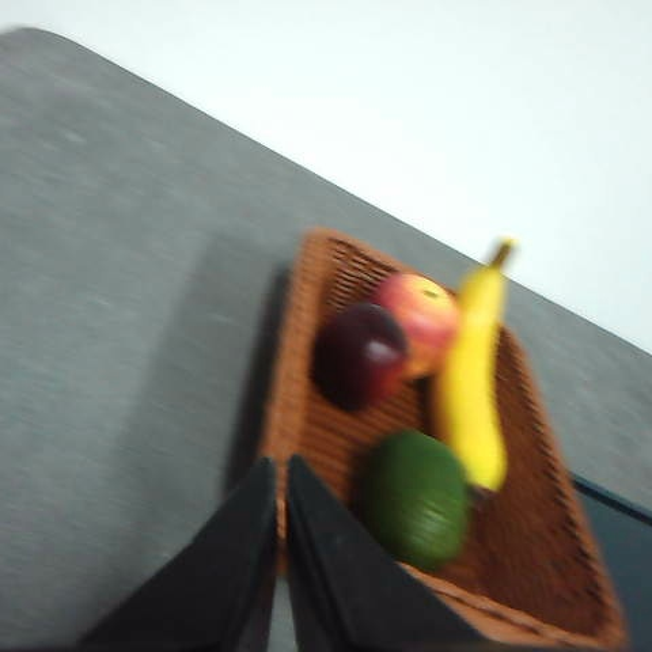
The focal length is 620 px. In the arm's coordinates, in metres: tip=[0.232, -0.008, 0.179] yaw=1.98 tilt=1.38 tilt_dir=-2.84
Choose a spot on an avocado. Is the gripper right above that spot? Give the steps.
Avocado: at (417, 496)
Going straight down, the gripper lands: below the picture
Offset right in the picture ≈ 0.122 m
Offset up in the picture ≈ 0.120 m
Picture right, in the arm's axes = (cos(yaw), sin(yaw)) = (cos(1.98), sin(1.98)) = (-0.398, 0.917)
Picture up, in the arm's axes = (-sin(yaw), cos(yaw)) = (-0.917, -0.398)
Move = offset right × picture right + offset up × picture up = 0.122 × (-0.398, 0.917) + 0.120 × (-0.917, -0.398) = (-0.159, 0.064) m
Target = tip + move = (0.232, -0.008) + (-0.159, 0.064) = (0.073, 0.056) m
Length of the move = √((-0.159)² + 0.064²) = 0.171 m
Lined up (within 0.02 m)? 0.171 ≥ 0.02, so no
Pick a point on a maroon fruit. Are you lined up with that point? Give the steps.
Maroon fruit: at (360, 353)
Going straight down, the gripper lands: below the picture
Offset right in the picture ≈ 0.097 m
Offset up in the picture ≈ 0.214 m
Picture right, in the arm's axes = (cos(yaw), sin(yaw)) = (cos(1.98), sin(1.98)) = (-0.398, 0.917)
Picture up, in the arm's axes = (-sin(yaw), cos(yaw)) = (-0.917, -0.398)
Move = offset right × picture right + offset up × picture up = 0.097 × (-0.398, 0.917) + 0.214 × (-0.917, -0.398) = (-0.235, 0.004) m
Target = tip + move = (0.232, -0.008) + (-0.235, 0.004) = (-0.003, -0.004) m
Length of the move = √((-0.235)² + 0.004²) = 0.235 m
Lined up (within 0.02 m)? 0.235 ≥ 0.02, so no
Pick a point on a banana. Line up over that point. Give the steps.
Banana: at (470, 379)
Going straight down, the gripper lands: below the picture
Offset right in the picture ≈ 0.190 m
Offset up in the picture ≈ 0.245 m
Picture right, in the arm's axes = (cos(yaw), sin(yaw)) = (cos(1.98), sin(1.98)) = (-0.398, 0.917)
Picture up, in the arm's axes = (-sin(yaw), cos(yaw)) = (-0.917, -0.398)
Move = offset right × picture right + offset up × picture up = 0.190 × (-0.398, 0.917) + 0.245 × (-0.917, -0.398) = (-0.300, 0.077) m
Target = tip + move = (0.232, -0.008) + (-0.300, 0.077) = (-0.068, 0.069) m
Length of the move = √((-0.300)² + 0.077²) = 0.310 m
Already lined up (within 0.02 m)? 0.310 ≥ 0.02, so no
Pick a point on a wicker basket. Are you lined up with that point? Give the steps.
Wicker basket: at (545, 545)
Going straight down, the gripper lands: below the picture
Offset right in the picture ≈ 0.216 m
Offset up in the picture ≈ 0.132 m
Picture right, in the arm's axes = (cos(yaw), sin(yaw)) = (cos(1.98), sin(1.98)) = (-0.398, 0.917)
Picture up, in the arm's axes = (-sin(yaw), cos(yaw)) = (-0.917, -0.398)
Move = offset right × picture right + offset up × picture up = 0.216 × (-0.398, 0.917) + 0.132 × (-0.917, -0.398) = (-0.207, 0.146) m
Target = tip + move = (0.232, -0.008) + (-0.207, 0.146) = (0.025, 0.138) m
Length of the move = √((-0.207)² + 0.146²) = 0.253 m
Lined up (within 0.02 m)? 0.253 ≥ 0.02, so no
